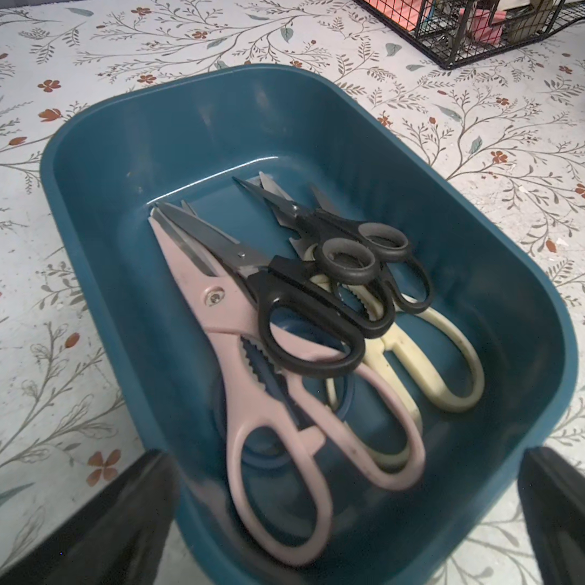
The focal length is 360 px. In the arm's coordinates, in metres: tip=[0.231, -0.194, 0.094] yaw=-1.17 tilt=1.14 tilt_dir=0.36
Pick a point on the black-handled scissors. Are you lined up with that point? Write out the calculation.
Black-handled scissors: at (277, 280)
Spot straight below the gripper: (330, 497)
Error right in the picture ~ -0.029 m
Error up in the picture ~ 0.090 m
Picture right, in the arm's axes = (cos(yaw), sin(yaw)) = (cos(-1.17), sin(-1.17)) = (0.390, -0.921)
Picture up, in the arm's axes = (-sin(yaw), cos(yaw)) = (0.921, 0.390)
Move = error right * picture right + error up * picture up = -0.029 * (0.390, -0.921) + 0.090 * (0.921, 0.390) = (0.072, 0.062) m
Target = tip + move = (0.231, -0.194) + (0.072, 0.062) = (0.303, -0.132) m
Length of the move = sqrt(0.072**2 + 0.062**2) = 0.095 m
Lined up (within 0.02 m)? 0.095 >= 0.02, so no
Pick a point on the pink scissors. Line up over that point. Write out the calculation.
Pink scissors: at (223, 309)
Spot straight below the gripper: (330, 497)
Error right in the picture ~ -0.056 m
Error up in the picture ~ 0.078 m
Picture right, in the arm's axes = (cos(yaw), sin(yaw)) = (cos(-1.17), sin(-1.17)) = (0.390, -0.921)
Picture up, in the arm's axes = (-sin(yaw), cos(yaw)) = (0.921, 0.390)
Move = error right * picture right + error up * picture up = -0.056 * (0.390, -0.921) + 0.078 * (0.921, 0.390) = (0.050, 0.082) m
Target = tip + move = (0.231, -0.194) + (0.050, 0.082) = (0.281, -0.112) m
Length of the move = sqrt(0.050**2 + 0.082**2) = 0.096 m
Lined up before the move (within 0.02 m)? 0.096 >= 0.02, so no
